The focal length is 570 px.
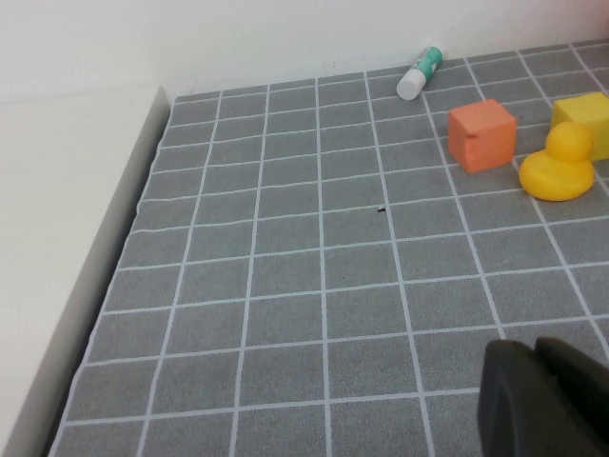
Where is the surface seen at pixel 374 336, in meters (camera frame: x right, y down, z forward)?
(0.044, 0.061, 0.348)

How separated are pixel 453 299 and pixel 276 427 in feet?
0.44

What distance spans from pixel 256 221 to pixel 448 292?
0.17m

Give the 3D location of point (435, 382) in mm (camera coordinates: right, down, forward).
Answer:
(74, 80, 317)

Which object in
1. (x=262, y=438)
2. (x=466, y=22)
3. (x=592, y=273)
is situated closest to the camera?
(x=262, y=438)

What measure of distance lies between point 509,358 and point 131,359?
30.8cm

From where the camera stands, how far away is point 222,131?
0.58m

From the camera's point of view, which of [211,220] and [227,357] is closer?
[227,357]

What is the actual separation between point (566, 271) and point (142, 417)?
27.1cm

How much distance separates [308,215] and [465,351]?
0.17 meters

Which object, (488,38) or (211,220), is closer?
(211,220)

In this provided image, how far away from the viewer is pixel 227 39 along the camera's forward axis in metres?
0.62

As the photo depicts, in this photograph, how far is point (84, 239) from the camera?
45.8 centimetres

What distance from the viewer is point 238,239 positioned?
0.44 m

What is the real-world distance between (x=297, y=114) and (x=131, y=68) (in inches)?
8.22

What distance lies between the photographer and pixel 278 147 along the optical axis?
54.0 centimetres

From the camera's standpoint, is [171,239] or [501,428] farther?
[171,239]

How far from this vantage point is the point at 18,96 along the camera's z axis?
682 mm

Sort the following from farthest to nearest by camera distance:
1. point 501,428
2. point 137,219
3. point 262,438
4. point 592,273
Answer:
point 137,219, point 592,273, point 262,438, point 501,428

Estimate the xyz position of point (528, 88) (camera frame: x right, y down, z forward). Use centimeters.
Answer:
(21.5, -14.0, 54.8)

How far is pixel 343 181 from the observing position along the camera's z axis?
479 millimetres

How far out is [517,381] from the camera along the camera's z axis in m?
0.09

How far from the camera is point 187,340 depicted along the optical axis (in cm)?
37.1
